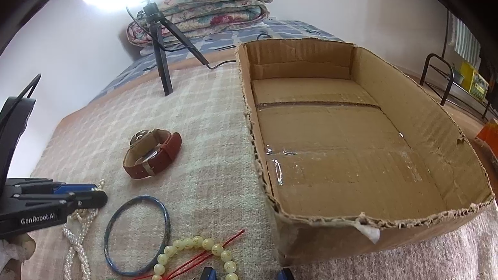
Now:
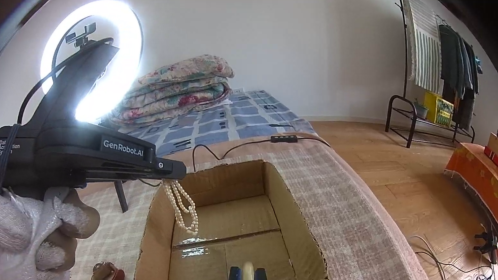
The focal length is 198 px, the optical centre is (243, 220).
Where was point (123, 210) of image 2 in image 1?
[167, 93]
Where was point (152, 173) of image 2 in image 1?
moved
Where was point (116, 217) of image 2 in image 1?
[158, 100]
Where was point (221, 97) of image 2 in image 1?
[258, 18]
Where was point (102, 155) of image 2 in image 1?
moved
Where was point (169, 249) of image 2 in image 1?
[255, 108]
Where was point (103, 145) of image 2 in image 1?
moved
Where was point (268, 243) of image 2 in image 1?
[373, 115]
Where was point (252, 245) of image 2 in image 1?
[358, 113]
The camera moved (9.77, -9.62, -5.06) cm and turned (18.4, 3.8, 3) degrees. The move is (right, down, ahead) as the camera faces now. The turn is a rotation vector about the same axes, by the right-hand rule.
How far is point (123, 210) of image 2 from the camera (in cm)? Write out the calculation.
In image 1: (167, 93)
Lens distortion: too large to triangulate
Depth ≈ 36.3 cm
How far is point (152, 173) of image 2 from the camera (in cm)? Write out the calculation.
In image 1: it moved, so can't triangulate
Depth ≈ 14.9 cm
